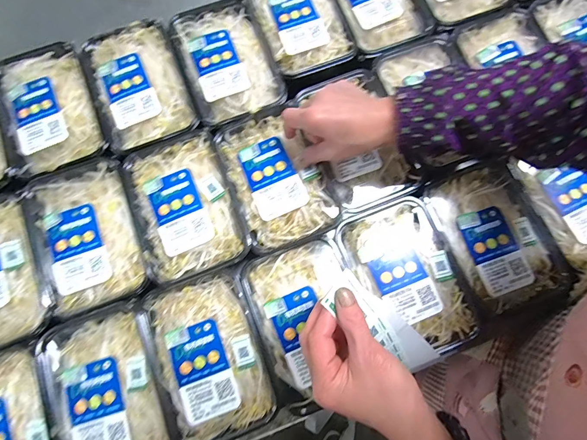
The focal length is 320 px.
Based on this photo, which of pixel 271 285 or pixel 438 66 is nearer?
pixel 271 285

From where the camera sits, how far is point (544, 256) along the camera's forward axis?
391 mm

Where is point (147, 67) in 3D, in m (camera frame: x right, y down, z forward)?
(-0.198, -0.208, 0.435)

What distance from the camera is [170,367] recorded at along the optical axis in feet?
1.183

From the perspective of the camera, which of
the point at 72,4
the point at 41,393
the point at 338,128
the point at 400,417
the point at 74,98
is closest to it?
the point at 400,417

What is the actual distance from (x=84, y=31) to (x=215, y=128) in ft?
1.145

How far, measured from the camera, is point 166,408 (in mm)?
354

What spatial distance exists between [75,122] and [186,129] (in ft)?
0.479

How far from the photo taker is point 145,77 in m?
0.432

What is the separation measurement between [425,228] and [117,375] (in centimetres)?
39.6

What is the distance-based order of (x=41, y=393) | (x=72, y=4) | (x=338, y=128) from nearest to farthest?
(x=338, y=128)
(x=41, y=393)
(x=72, y=4)

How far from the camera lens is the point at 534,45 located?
45.0cm

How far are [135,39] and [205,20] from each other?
0.102 meters

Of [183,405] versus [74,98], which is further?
[74,98]

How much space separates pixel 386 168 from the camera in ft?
1.363

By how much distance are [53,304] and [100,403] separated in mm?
125

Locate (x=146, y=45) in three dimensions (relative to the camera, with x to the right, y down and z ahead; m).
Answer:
(-0.207, -0.247, 0.452)

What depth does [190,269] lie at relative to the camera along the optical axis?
1.270ft

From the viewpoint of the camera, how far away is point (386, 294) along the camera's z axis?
0.375m

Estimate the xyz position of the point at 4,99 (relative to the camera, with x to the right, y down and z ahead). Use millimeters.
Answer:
(-391, -164, 434)

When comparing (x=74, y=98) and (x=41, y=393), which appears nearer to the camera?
(x=41, y=393)

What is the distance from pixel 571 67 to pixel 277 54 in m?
0.327

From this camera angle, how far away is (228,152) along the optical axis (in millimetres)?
430
